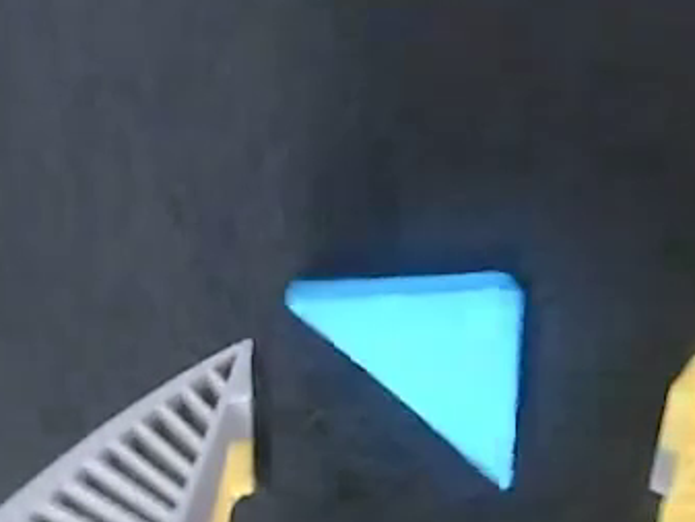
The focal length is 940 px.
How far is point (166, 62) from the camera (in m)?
0.124
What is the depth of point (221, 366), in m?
0.120
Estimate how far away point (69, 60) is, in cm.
12.3
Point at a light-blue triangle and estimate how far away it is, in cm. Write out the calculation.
Pixel: (427, 362)
Edges: (391, 395), (497, 270)
Span in the image = √((497 - 391)² + (395 - 270)²) = 164 px
Real span ≈ 2.3 cm
Depth = focal length · real span / span in the image = 940 · 2.3 / 164 = 13.2 cm
